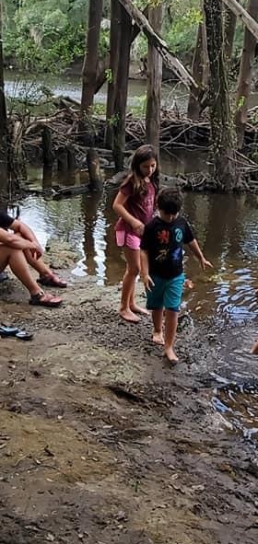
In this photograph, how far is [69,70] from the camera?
3407 cm

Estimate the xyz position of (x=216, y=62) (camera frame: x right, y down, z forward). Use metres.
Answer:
(1.55, -3.73, 11.48)

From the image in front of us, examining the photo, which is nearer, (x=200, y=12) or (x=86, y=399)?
(x=86, y=399)

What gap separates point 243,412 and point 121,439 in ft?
4.17

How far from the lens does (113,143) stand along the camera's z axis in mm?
13809

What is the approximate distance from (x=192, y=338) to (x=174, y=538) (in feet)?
10.7

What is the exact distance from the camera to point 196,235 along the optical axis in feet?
34.1

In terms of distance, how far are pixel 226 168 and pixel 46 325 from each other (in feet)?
25.0

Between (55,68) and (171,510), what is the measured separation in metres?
11.5

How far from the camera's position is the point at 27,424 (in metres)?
4.02

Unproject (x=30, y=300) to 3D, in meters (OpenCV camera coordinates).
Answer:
(-0.96, 0.28, 6.59)

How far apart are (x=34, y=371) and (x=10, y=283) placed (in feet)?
7.37

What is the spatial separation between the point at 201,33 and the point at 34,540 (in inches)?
540

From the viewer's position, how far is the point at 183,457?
4.07 meters

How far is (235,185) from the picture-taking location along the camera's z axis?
1279 centimetres

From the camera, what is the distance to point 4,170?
11176 mm

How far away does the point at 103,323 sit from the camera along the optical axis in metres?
6.13

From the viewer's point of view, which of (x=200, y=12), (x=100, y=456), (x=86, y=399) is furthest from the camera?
(x=200, y=12)

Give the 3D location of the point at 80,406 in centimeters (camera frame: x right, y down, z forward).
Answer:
(-32, 90, 444)

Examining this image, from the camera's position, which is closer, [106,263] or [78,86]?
[106,263]

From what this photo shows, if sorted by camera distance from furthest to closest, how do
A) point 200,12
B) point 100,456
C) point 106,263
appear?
point 200,12, point 106,263, point 100,456

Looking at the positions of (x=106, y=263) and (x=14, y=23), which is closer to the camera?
(x=106, y=263)

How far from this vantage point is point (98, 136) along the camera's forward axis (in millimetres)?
15027
